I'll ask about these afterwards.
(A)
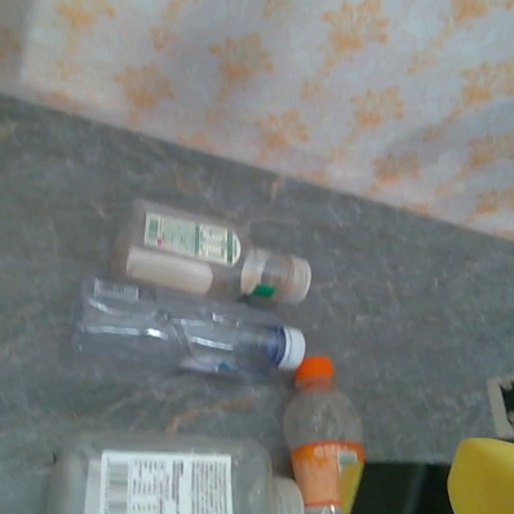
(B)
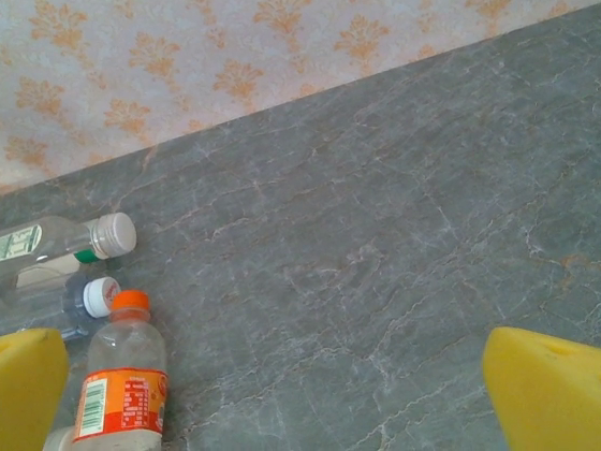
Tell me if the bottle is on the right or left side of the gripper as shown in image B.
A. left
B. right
A.
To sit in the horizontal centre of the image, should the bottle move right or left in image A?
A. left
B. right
B.
